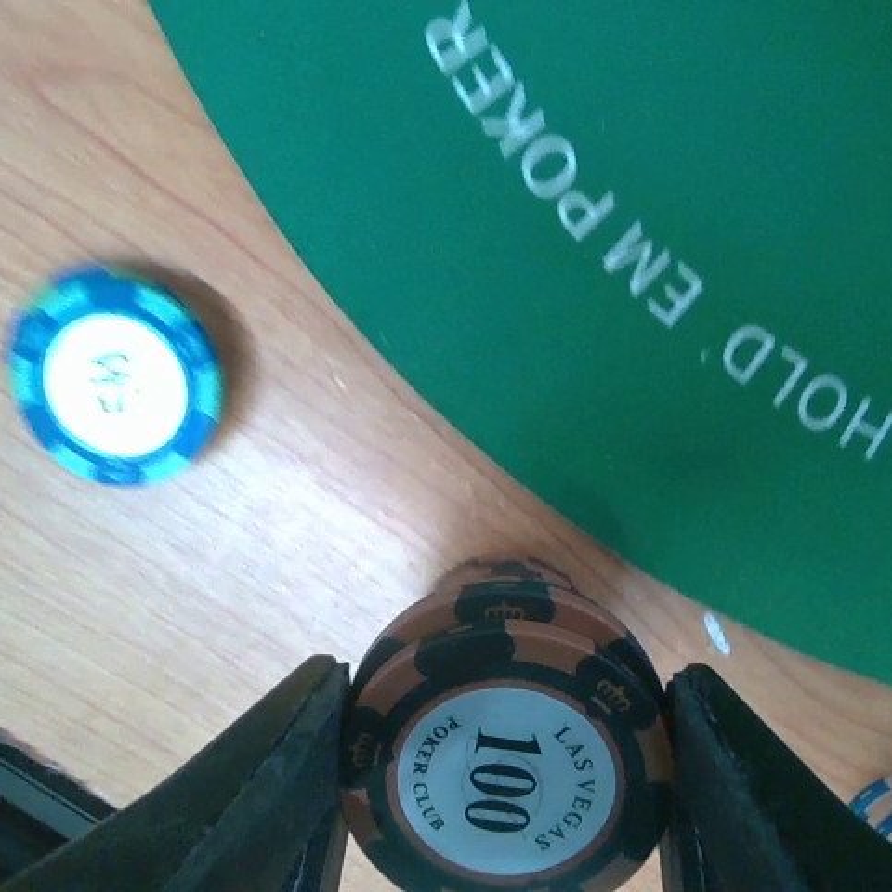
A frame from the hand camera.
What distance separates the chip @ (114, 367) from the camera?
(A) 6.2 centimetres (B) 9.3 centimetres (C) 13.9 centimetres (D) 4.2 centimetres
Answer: (C) 13.9 centimetres
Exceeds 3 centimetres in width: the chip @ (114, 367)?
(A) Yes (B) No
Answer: (A) Yes
